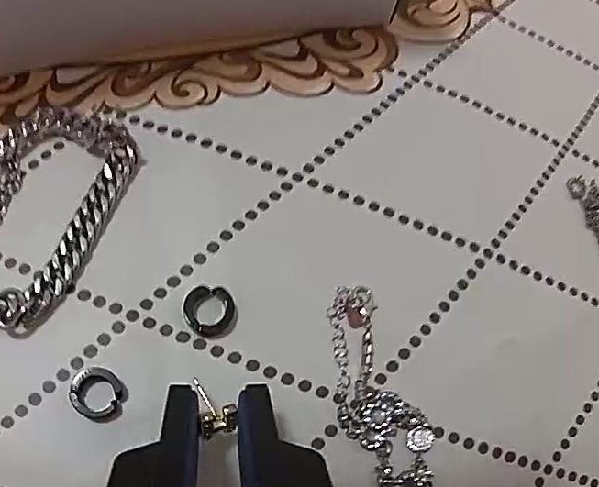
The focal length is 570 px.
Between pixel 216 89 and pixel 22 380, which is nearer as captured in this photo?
pixel 22 380

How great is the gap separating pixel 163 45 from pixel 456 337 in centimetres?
12.9

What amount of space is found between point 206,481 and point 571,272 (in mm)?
128

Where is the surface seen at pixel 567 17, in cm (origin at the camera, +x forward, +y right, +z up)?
(22.8, 12.9, 10.4)

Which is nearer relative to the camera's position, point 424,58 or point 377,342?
point 377,342

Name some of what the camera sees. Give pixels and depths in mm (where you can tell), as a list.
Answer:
- small gold earring (218,418): 131 mm
- thin charm bracelet (378,409)
- chunky silver chain bracelet (44,226)

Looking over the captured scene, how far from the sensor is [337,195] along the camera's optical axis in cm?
16.5

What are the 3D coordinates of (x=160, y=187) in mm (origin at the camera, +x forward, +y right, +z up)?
(156, -39, 16)

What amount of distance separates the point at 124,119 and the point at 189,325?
69 millimetres

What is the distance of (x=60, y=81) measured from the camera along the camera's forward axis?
0.17m

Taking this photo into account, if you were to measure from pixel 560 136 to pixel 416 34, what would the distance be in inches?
2.59

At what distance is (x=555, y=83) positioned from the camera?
0.20 metres

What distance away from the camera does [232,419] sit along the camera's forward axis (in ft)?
0.43

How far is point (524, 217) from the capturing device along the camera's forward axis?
17.4cm

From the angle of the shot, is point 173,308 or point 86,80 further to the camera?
point 86,80

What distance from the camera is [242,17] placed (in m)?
0.17

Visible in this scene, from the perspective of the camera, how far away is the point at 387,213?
16.5 cm

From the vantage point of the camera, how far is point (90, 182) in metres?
0.15
